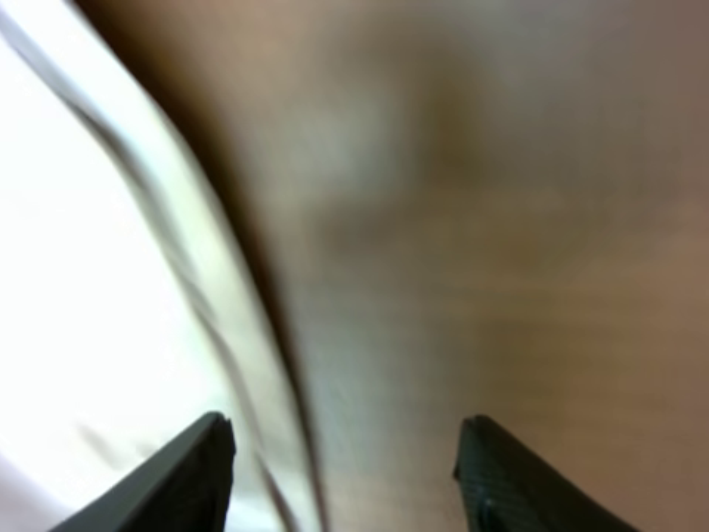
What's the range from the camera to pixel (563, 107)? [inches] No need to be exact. Looks like 4in.
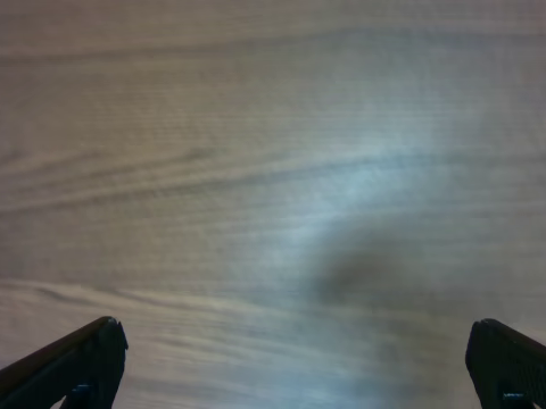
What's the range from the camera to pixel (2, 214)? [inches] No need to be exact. Looks like 14in.
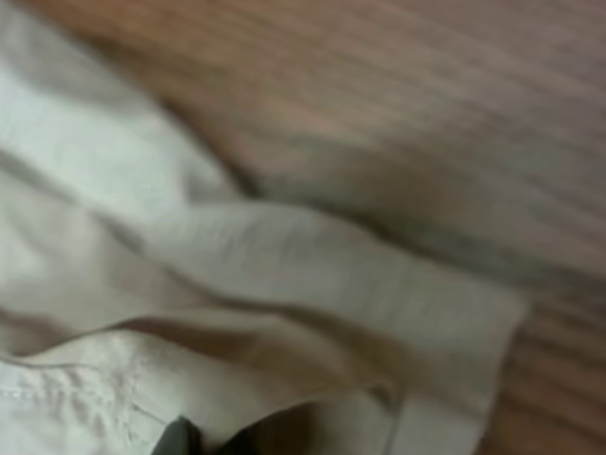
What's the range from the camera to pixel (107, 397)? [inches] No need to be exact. Looks like 6in.
